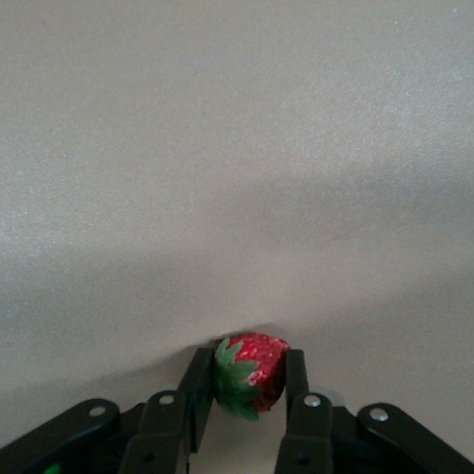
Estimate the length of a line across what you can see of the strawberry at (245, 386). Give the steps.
Physical size ≈ 3.2 cm
Edge pixels: (242, 417), (253, 332)
Size in the image = √((253 − 242)² + (417 − 332)²) = 86 px
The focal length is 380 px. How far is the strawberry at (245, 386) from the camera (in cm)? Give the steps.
Depth = focal length × physical size / size in the image = 380 × 3.2 / 86 = 14.1 cm
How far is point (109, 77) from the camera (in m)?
0.147
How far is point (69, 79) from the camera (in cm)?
14.5
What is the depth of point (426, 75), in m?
0.164
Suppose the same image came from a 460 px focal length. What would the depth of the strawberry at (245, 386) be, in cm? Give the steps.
Depth = focal length × physical size / size in the image = 460 × 3.2 / 86 = 17.1 cm
